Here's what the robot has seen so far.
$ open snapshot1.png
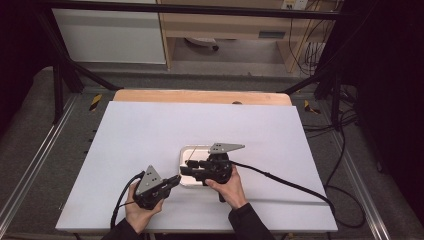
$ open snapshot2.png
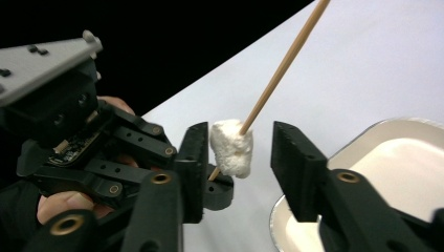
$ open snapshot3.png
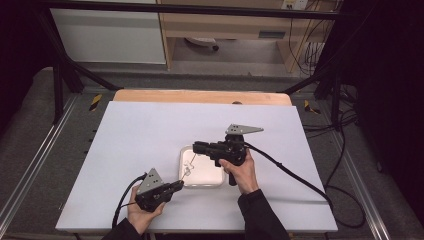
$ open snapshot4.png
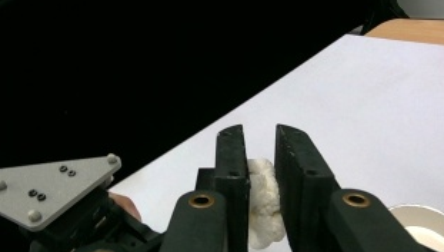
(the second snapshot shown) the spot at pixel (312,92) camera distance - 28.5 cm.
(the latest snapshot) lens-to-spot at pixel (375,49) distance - 47.7 cm.
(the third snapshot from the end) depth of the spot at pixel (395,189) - 16.5 cm.
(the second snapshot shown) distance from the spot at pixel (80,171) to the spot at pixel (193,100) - 27.7 cm.
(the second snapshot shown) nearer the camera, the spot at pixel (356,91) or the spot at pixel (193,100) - The spot at pixel (356,91).
